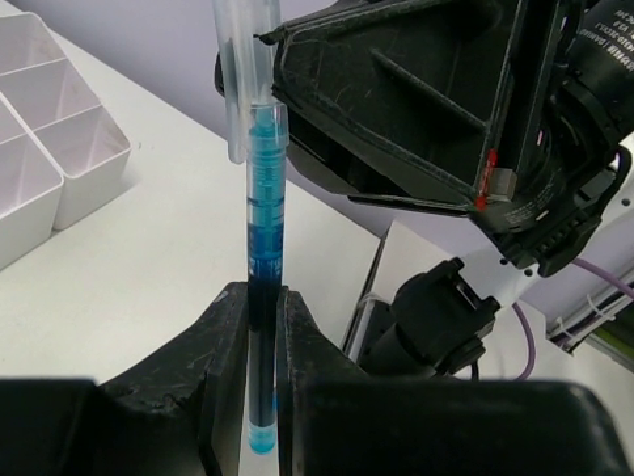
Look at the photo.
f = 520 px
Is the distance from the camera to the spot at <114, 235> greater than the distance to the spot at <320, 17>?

yep

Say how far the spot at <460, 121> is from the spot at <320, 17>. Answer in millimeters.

approximately 56 mm

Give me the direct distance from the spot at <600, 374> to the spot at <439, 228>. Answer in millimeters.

approximately 319 mm

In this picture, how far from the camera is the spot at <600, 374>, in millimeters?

approximately 779 mm

